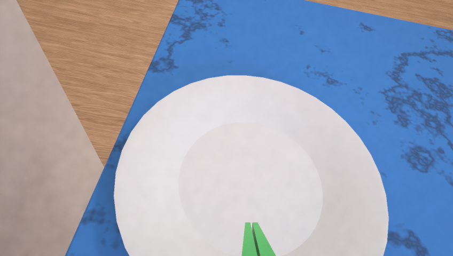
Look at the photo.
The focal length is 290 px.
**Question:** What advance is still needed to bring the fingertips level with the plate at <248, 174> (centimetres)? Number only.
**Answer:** 9.8

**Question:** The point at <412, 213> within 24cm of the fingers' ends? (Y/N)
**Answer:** Y.

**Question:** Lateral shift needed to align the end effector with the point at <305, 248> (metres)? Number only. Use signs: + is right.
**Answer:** 0.045

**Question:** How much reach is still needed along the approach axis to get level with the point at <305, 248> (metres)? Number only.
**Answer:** 0.064

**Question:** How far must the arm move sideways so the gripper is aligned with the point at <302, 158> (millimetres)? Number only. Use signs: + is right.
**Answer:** 53

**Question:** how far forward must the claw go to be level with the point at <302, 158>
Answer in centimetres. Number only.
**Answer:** 11.5

